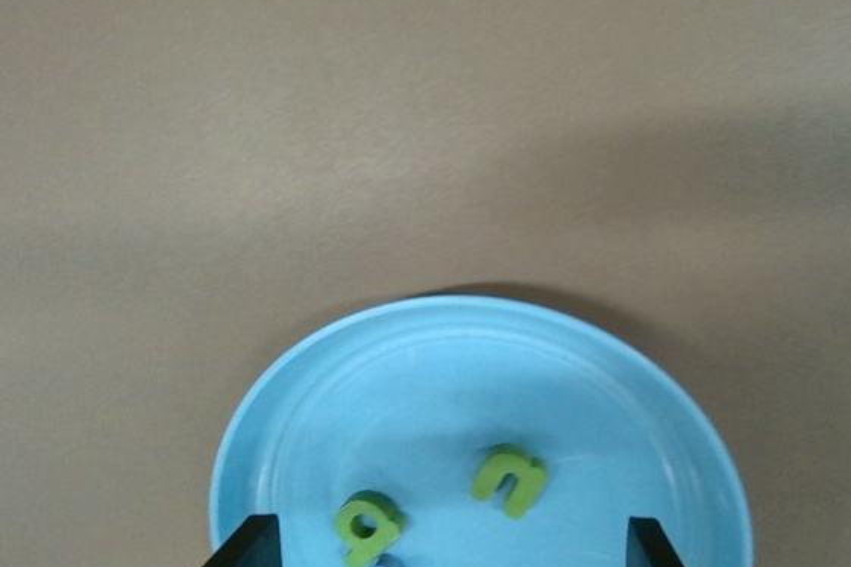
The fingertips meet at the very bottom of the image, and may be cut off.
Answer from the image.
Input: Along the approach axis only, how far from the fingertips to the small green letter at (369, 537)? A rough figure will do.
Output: 7 cm
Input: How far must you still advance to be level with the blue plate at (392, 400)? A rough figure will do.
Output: 6 cm
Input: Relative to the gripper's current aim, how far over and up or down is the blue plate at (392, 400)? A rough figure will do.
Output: left 3 cm; up 3 cm
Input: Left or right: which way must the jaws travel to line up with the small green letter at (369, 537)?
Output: left
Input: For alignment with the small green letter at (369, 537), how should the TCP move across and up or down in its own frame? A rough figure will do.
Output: left 4 cm; down 3 cm
